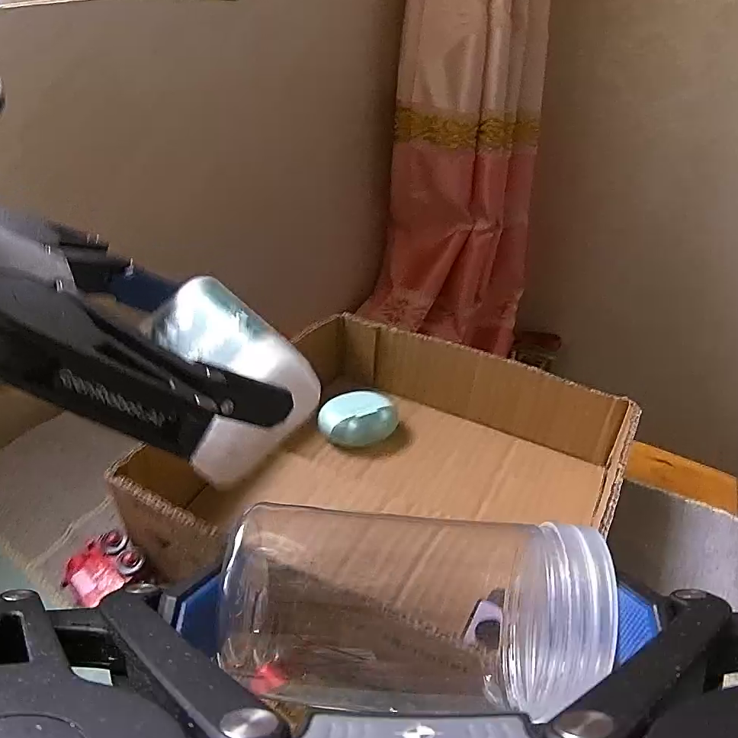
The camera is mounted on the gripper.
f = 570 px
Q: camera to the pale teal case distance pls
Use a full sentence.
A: The pale teal case sits 0.405 metres from the camera.
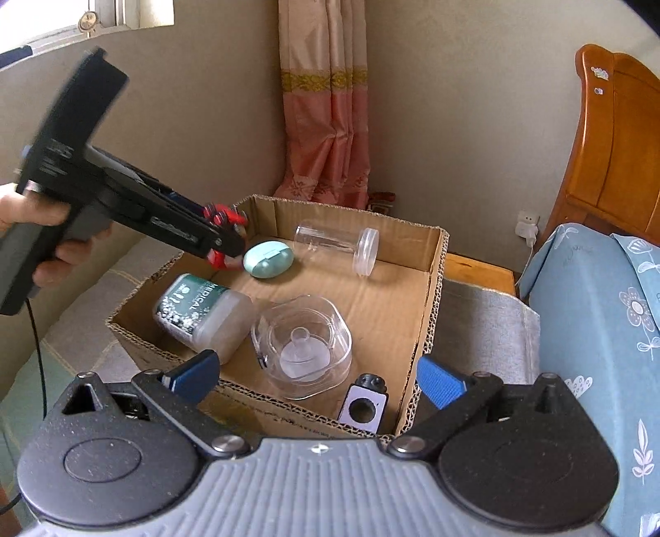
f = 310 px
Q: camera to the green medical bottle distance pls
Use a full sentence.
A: The green medical bottle sits 0.250 metres from the camera.
